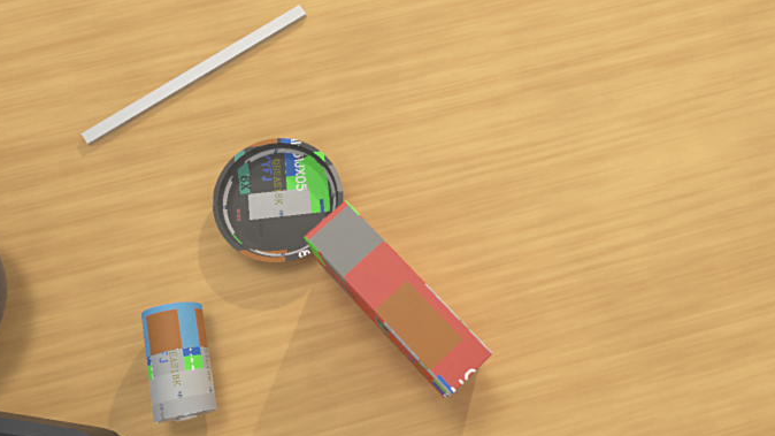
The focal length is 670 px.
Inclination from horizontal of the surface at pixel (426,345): 0°
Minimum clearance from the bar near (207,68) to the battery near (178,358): 12.2 cm
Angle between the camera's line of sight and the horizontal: 73°
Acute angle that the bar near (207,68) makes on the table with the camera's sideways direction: 34°
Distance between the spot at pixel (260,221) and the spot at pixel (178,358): 9.6 cm
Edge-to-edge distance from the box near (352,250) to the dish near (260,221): 0.6 cm
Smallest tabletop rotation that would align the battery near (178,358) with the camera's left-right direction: 78°
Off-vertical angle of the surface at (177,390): 82°
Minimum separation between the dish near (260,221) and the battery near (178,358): 3.7 cm
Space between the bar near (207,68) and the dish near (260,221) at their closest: 6.4 cm
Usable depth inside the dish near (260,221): 1.0 cm
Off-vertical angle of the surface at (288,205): 90°
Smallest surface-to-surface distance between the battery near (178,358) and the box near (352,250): 7.0 cm
